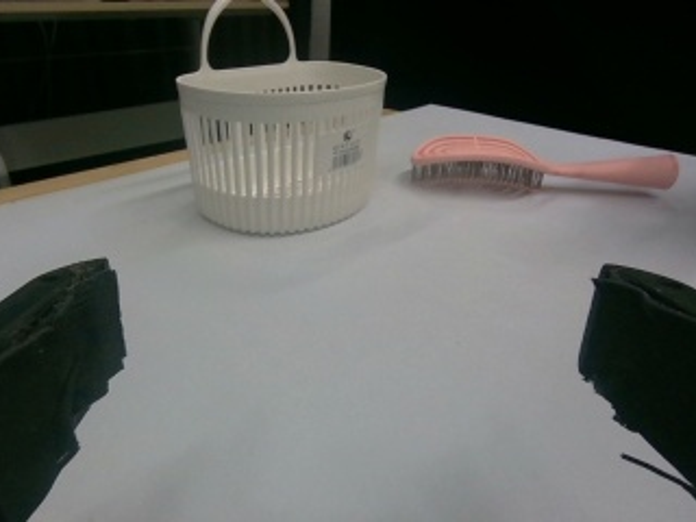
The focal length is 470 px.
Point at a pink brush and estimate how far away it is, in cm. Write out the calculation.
Pixel: (481, 159)
Edge pixels: (414, 156), (677, 173)
Size in pixels = √((677 - 414)² + (173 - 156)²) = 264 px
Real size ≈ 22.5 cm
Depth = focal length · real size / size in pixels = 470 · 22.5 / 264 = 40.1 cm
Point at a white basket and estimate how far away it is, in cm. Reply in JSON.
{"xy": [279, 120], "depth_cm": 29.8}
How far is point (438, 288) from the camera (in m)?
0.288
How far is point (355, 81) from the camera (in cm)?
39.6
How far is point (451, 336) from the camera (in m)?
0.248
